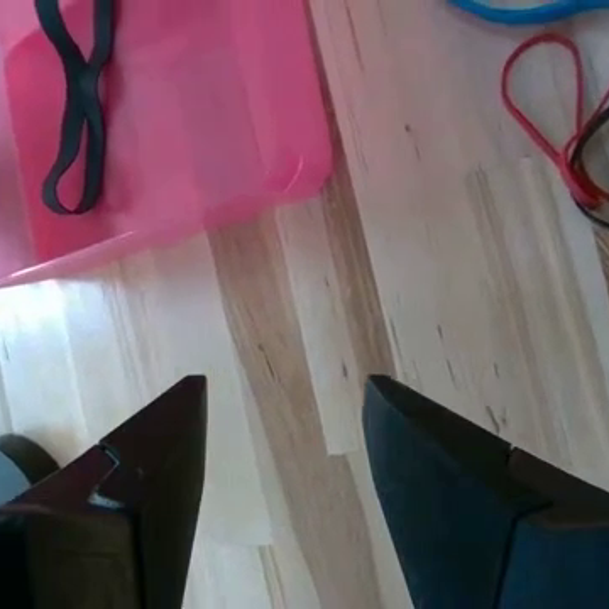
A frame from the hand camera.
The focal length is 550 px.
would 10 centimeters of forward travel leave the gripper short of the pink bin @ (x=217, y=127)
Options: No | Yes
Yes
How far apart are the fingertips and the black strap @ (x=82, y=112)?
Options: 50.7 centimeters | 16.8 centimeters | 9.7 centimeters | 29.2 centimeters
29.2 centimeters
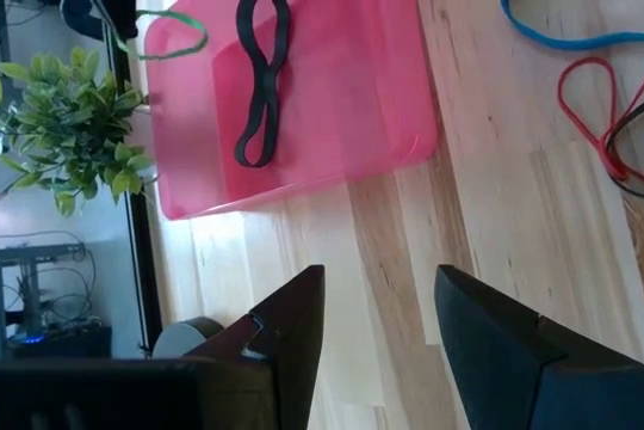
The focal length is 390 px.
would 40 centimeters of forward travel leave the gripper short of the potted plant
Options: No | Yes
No
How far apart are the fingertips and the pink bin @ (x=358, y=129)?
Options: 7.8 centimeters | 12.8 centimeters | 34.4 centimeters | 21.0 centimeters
21.0 centimeters
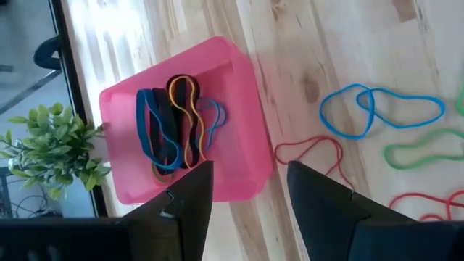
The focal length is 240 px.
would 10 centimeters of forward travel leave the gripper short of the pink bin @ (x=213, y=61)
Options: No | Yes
Yes
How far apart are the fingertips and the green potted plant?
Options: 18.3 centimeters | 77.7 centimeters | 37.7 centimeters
37.7 centimeters
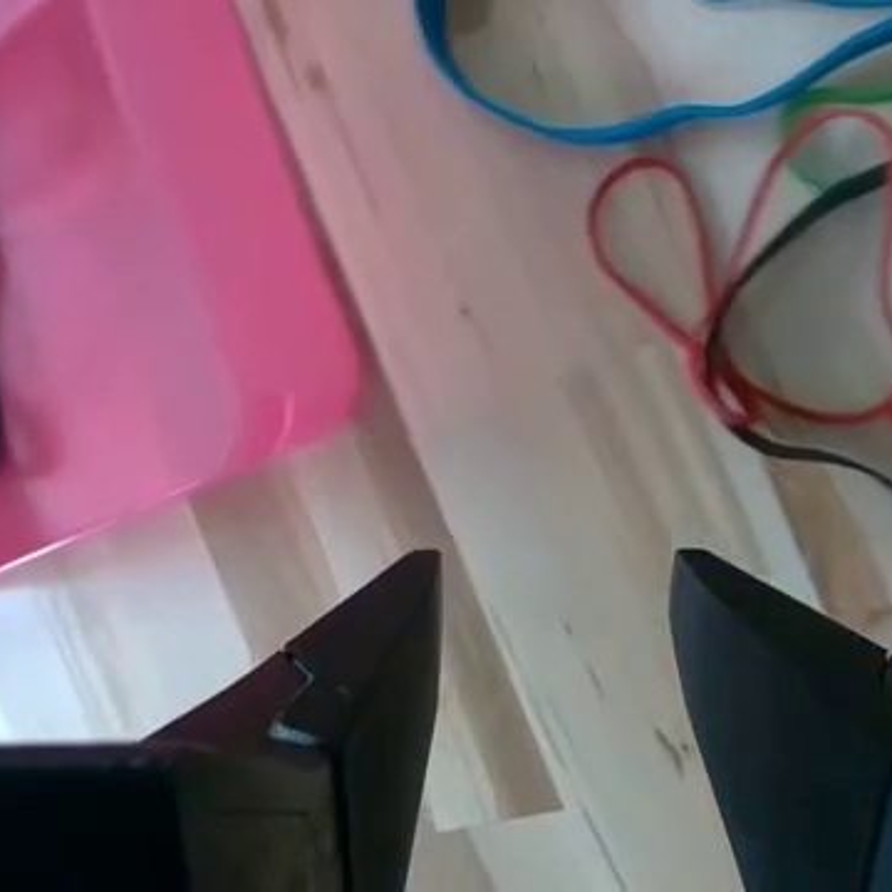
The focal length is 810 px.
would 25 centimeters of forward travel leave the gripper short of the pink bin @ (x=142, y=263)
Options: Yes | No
No
